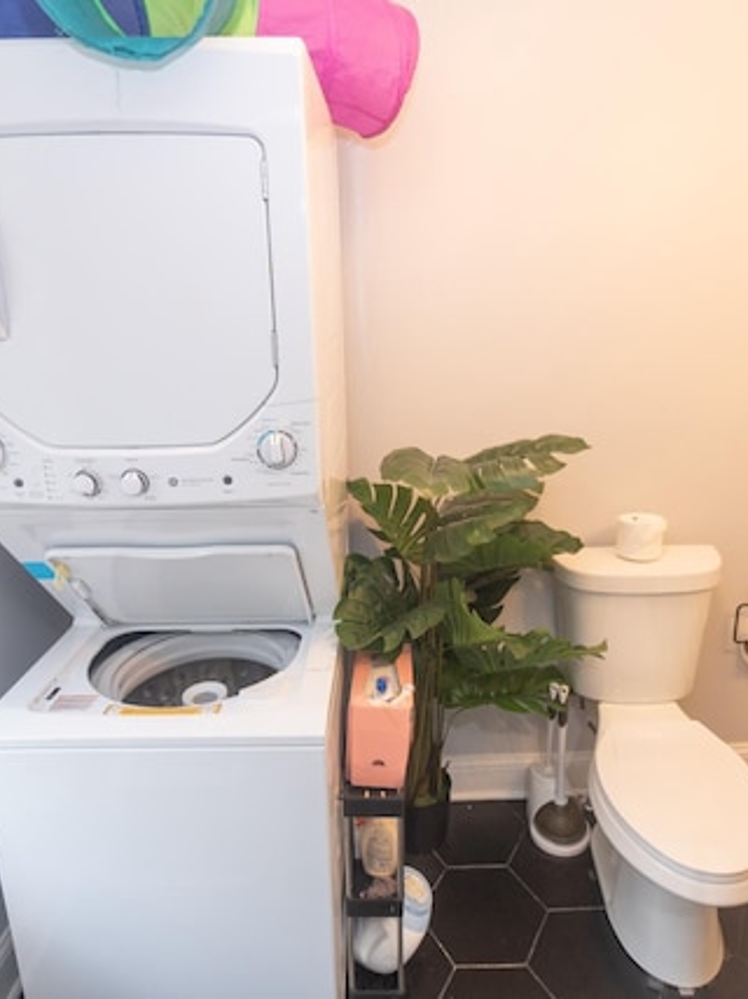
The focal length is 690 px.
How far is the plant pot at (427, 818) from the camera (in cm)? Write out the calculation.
Opposite edges: (440, 773), (435, 849)
True span ≈ 20.6 cm
Span in pixels = √((440 − 435)² + (849 − 773)²) = 76 px
Depth = focal length × true span / span in pixels = 690 × 20.6 / 76 = 187.0 cm
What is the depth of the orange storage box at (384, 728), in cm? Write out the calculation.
Opposite edges: (402, 649), (394, 791)
True span ≈ 27.7 cm
Span in pixels = √((402 − 394)² + (791 − 649)²) = 142 px
Depth = focal length × true span / span in pixels = 690 × 27.7 / 142 = 134.6 cm
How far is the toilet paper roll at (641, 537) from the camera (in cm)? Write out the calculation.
Opposite edges: (615, 537), (665, 537)
True span ≈ 12.7 cm
Span in pixels = 665 − 615 = 50 px
Depth = focal length × true span / span in pixels = 690 × 12.7 / 50 = 175.3 cm
